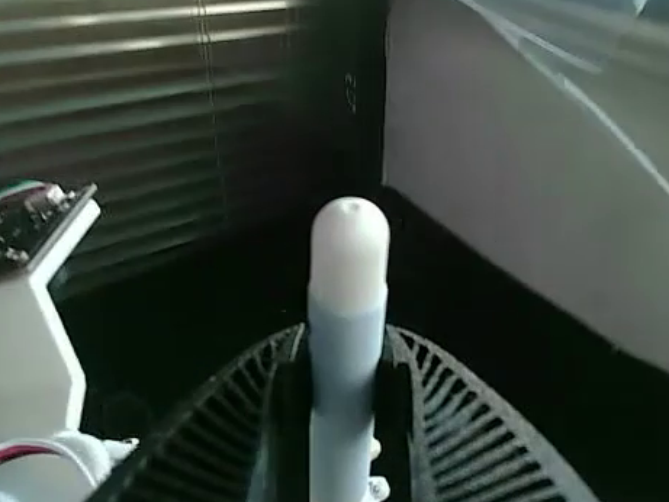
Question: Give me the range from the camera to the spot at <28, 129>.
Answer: 65.6 cm

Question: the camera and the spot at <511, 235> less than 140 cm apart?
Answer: yes

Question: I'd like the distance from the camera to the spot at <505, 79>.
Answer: 65.8 cm

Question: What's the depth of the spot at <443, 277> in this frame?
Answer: 72.7 cm

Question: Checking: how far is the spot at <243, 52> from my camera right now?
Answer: 74.2 cm

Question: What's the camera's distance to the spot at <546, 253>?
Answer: 67.4 cm

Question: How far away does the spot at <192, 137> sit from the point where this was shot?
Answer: 75.5 cm

